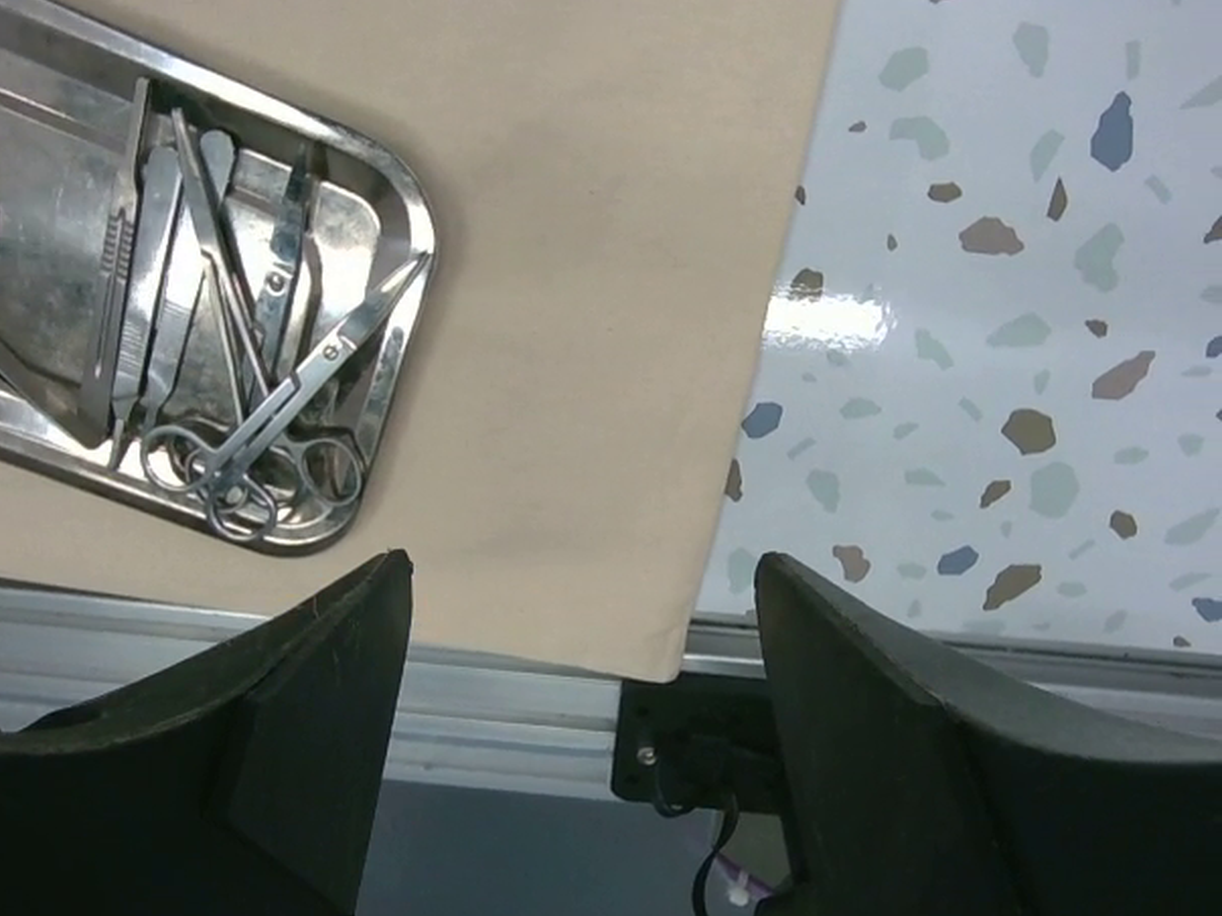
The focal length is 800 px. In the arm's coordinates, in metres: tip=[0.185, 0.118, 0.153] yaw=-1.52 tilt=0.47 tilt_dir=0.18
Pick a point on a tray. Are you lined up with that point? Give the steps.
Tray: at (31, 80)
Spot straight below the gripper: (613, 366)
Error right in the image ≈ -0.184 m
Error up in the image ≈ 0.092 m
Image right, in the arm's axes = (cos(yaw), sin(yaw)) = (cos(-1.52), sin(-1.52)) = (0.051, -0.999)
Image up, in the arm's axes = (-sin(yaw), cos(yaw)) = (0.999, 0.051)
Move = error right · image right + error up · image up = -0.184 · (0.051, -0.999) + 0.092 · (0.999, 0.051) = (0.083, 0.189) m
Target = tip + move = (0.185, 0.118) + (0.083, 0.189) = (0.268, 0.307) m
Distance to move = √(0.083² + 0.189²) = 0.206 m
Lined up (within 0.02 m)? 0.206 ≥ 0.02, so no
